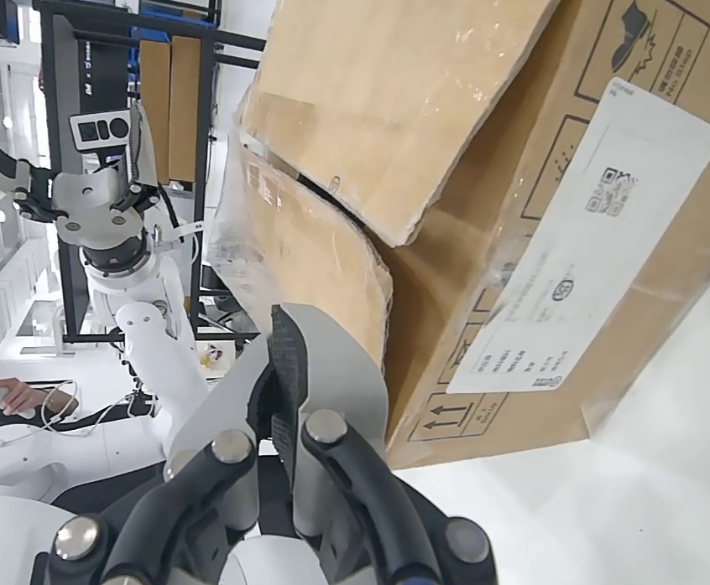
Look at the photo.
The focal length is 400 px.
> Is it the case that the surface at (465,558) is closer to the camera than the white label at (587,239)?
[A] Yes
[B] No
[A]
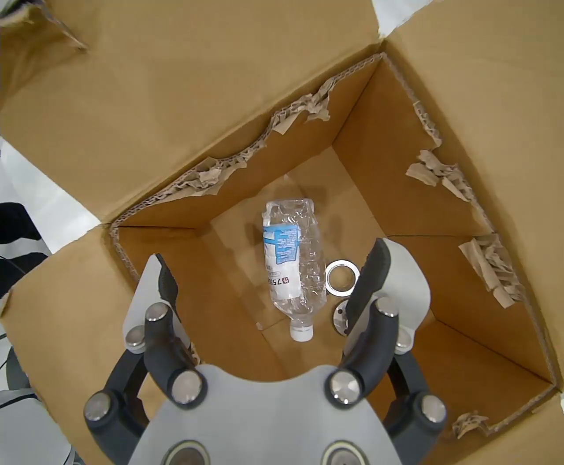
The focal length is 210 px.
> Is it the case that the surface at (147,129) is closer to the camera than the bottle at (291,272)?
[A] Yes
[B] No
[A]
